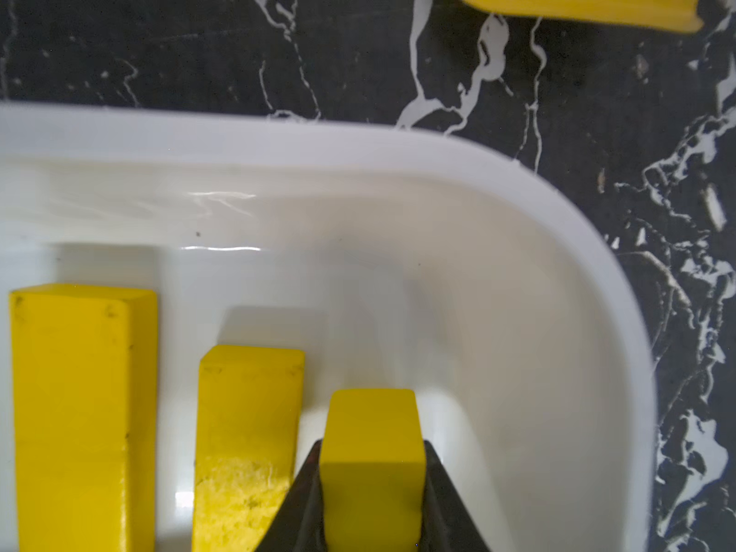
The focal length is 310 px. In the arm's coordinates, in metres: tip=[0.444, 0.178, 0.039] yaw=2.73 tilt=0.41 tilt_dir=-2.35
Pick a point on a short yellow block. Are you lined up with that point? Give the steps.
Short yellow block: at (373, 416)
Where the gripper would land: (376, 456)
Gap right in the image ≈ -0.003 m
Gap up in the image ≈ 0.016 m
Image right, in the arm's axes = (cos(yaw), sin(yaw)) = (cos(2.73), sin(2.73)) = (-0.916, 0.400)
Image up, in the arm's axes = (-sin(yaw), cos(yaw)) = (-0.400, -0.916)
Move = gap right · image right + gap up · image up = -0.003 · (-0.916, 0.400) + 0.016 · (-0.400, -0.916) = (-0.004, -0.016) m
Goal = tip + move = (0.444, 0.178) + (-0.004, -0.016) = (0.440, 0.162) m
Length of the move = √((-0.004)² + (-0.016)²) = 0.016 m
Lined up (within 0.02 m)? 0.016 < 0.02, so yes
